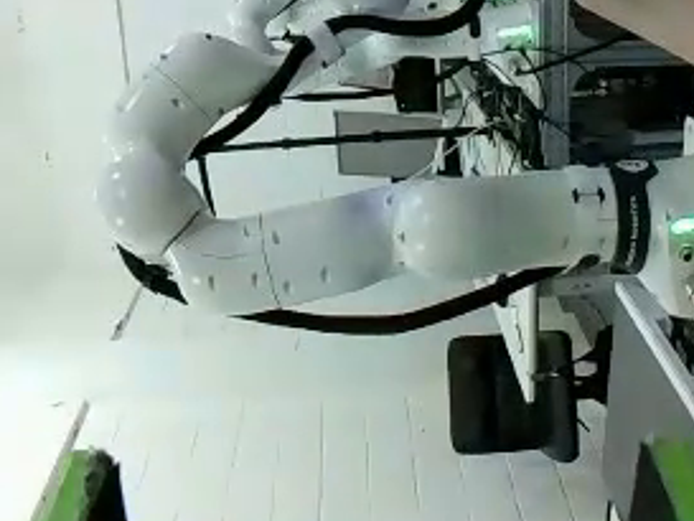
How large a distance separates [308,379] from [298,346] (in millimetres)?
329

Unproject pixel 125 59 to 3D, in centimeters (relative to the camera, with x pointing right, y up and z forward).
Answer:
(-130.5, 117.4, 519.0)

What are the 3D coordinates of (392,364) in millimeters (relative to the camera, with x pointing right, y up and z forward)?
(233, -532, 4637)

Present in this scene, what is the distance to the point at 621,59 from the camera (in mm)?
1999

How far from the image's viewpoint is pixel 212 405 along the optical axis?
14.348ft

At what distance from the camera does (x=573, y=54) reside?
1.971 metres

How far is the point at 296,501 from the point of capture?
3724mm

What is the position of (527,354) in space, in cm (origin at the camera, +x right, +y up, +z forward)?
(48.1, -25.4, 240.5)

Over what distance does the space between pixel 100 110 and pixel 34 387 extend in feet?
5.860

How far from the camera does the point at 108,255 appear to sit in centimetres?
575.5

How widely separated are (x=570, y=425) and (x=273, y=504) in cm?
142.6

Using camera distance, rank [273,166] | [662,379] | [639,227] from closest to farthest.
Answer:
1. [639,227]
2. [662,379]
3. [273,166]

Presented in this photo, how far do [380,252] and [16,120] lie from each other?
4808 mm

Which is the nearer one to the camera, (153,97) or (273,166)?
(153,97)

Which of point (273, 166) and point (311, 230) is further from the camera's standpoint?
point (273, 166)

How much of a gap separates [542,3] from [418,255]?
1208mm

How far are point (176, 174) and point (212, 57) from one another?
149 mm

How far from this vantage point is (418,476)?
3837mm

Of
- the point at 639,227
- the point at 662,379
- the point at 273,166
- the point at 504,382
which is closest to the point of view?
the point at 639,227

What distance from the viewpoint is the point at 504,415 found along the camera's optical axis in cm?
315.6

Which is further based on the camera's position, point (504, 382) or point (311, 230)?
point (504, 382)

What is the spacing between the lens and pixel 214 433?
4163mm

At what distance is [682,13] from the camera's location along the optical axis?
2.436 ft
